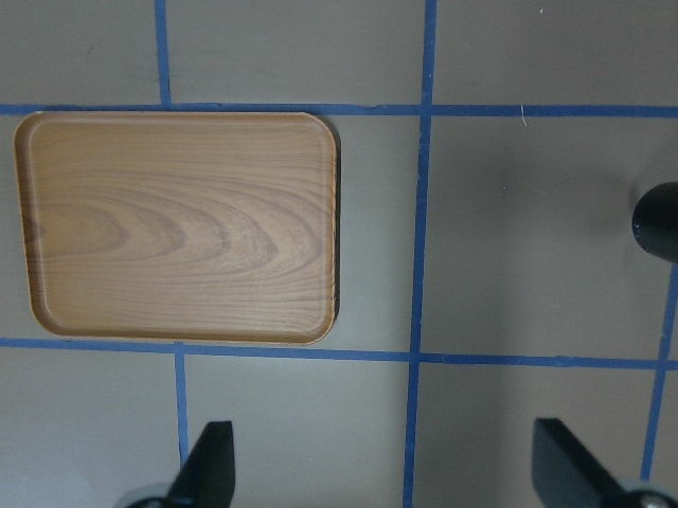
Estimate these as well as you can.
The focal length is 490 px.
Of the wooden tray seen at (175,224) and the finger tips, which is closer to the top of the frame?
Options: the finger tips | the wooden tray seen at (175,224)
the wooden tray seen at (175,224)
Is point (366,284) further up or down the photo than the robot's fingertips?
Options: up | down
up
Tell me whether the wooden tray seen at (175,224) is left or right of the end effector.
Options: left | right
left
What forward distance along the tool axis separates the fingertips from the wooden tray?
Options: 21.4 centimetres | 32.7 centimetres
32.7 centimetres
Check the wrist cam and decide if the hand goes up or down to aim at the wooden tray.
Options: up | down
up
